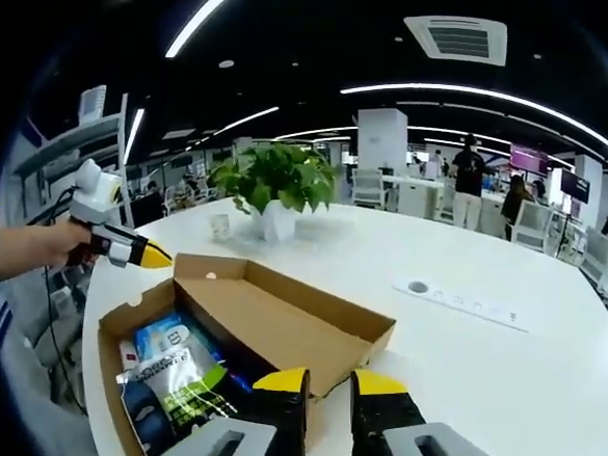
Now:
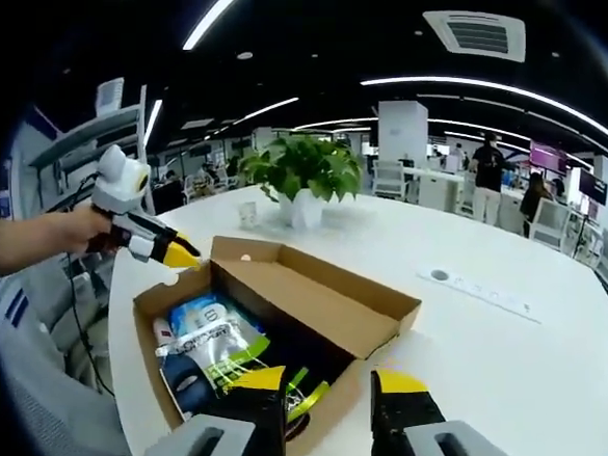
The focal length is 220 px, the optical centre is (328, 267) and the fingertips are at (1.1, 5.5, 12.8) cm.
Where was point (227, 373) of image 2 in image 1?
[184, 404]
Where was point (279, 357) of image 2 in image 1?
[235, 389]
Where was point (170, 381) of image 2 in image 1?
[130, 410]
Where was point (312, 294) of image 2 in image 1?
[276, 316]
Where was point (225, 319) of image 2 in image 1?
[184, 344]
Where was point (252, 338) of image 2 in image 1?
[208, 366]
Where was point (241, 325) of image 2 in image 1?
[199, 351]
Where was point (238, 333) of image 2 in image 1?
[196, 361]
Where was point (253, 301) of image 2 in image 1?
[213, 325]
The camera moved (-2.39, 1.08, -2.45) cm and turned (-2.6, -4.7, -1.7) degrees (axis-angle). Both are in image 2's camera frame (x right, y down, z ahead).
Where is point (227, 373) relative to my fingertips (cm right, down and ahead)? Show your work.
Match in image 1: (184, 404)
Lens distortion: too large to triangulate
Estimated depth ≈ 17.0 cm
Right of the camera ≈ -9.3 cm
Down from the camera ≈ 9.8 cm
From the fingertips = (right, down, depth) - fingertips = (-9.3, 9.8, 17.0) - (1.1, 5.5, 12.8) = (-10.4, 4.3, 4.2) cm
Between the fingers? no
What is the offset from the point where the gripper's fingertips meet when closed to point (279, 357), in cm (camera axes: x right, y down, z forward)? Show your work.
Match in image 1: (235, 389)
Lens distortion: too large to triangulate
Estimated depth ≈ 19.4 cm
Right of the camera ≈ -4.7 cm
Down from the camera ≈ 8.6 cm
From the fingertips = (right, down, depth) - fingertips = (-4.7, 8.6, 19.4) - (1.1, 5.5, 12.8) = (-5.8, 3.1, 6.6) cm
Between the fingers? no
